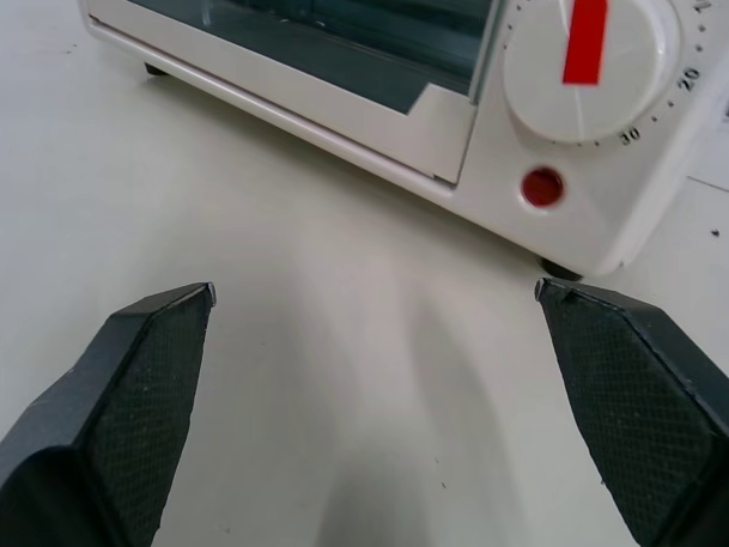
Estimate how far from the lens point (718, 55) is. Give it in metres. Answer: 0.120 metres from the camera.
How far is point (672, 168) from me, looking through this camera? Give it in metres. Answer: Roughly 0.135 metres.
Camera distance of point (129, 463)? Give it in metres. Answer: 0.064 metres from the camera.
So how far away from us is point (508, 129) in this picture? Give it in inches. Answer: Depth: 6.0 inches.
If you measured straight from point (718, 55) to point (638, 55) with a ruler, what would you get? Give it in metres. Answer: They're about 0.021 metres apart.
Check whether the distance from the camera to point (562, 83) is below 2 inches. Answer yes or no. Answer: no
